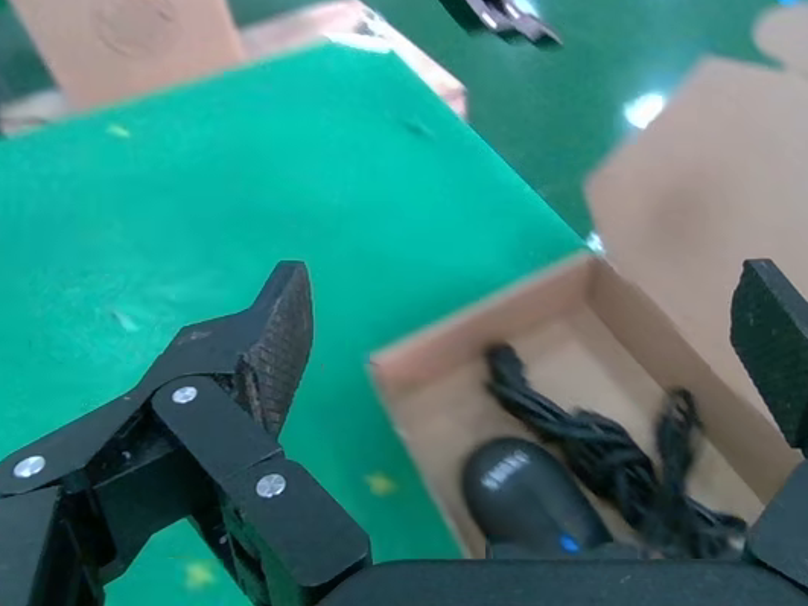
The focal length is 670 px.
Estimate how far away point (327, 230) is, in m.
0.562
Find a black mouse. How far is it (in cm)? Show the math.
Location: (534, 515)
Edges: (485, 535), (571, 475)
Apparent size = √((571 − 485)² + (535 − 475)²) = 105 px
Actual size ≈ 5.7 cm
Distance = focal length × actual size ÷ apparent size = 670 × 5.7 ÷ 105 = 36.4 cm
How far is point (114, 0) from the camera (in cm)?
126.0
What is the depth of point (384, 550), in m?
0.379
